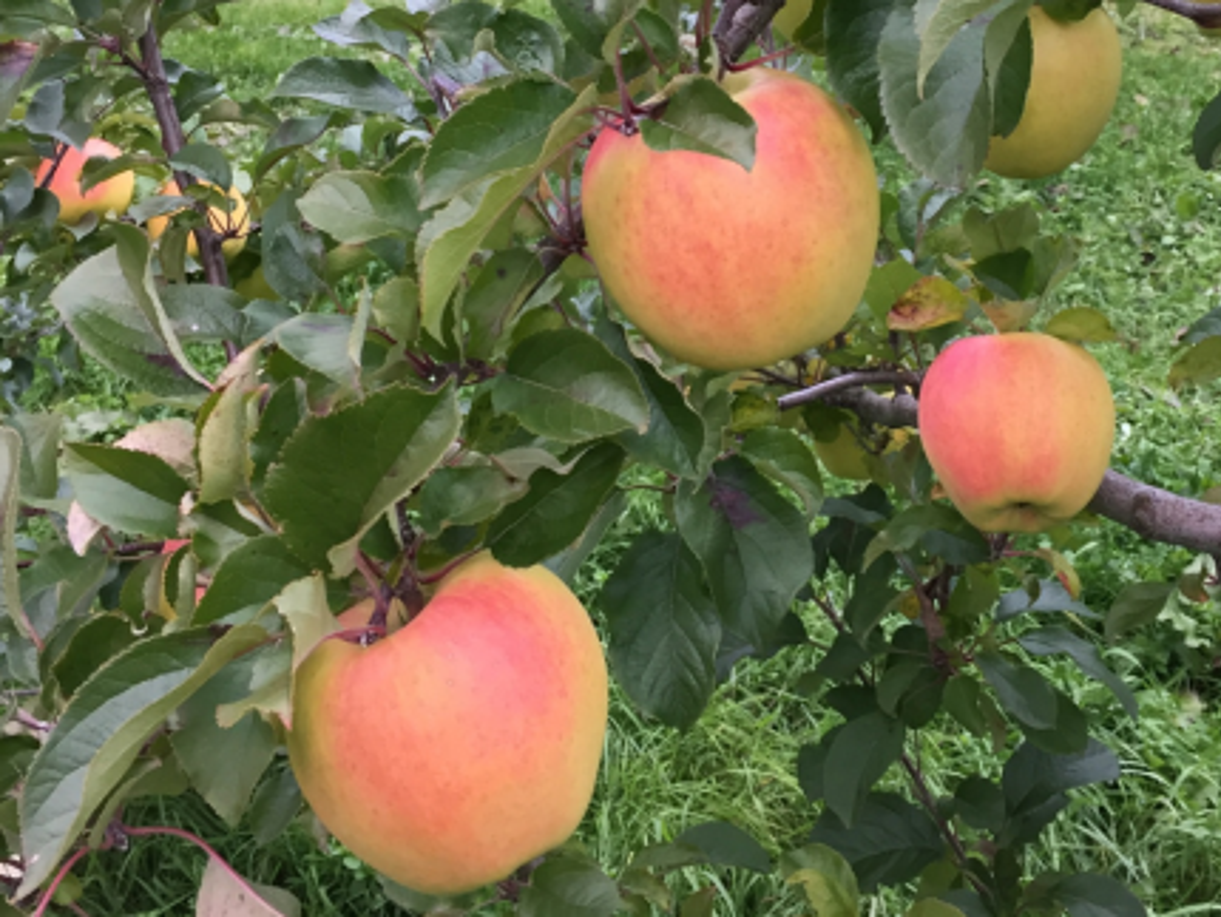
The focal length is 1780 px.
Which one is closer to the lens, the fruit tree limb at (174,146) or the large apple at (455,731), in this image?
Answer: the large apple
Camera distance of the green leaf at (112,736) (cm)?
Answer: 42.7 cm
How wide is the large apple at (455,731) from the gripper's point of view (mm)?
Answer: 81 mm
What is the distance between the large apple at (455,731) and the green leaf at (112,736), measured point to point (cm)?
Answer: 8.8 cm
